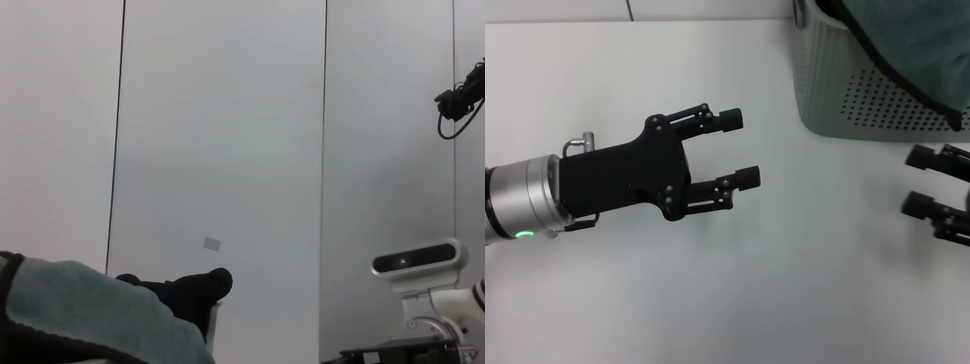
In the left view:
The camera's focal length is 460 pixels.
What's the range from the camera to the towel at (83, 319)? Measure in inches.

Approximately 14.0 inches.

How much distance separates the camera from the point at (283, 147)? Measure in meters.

Estimated at 0.904 meters.

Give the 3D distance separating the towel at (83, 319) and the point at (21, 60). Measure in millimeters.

Looks like 505 millimeters.

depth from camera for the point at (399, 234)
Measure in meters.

About 1.427 meters.

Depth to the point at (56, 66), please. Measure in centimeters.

I'd estimate 75.8 centimeters.

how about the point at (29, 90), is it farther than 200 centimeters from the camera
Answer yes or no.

No

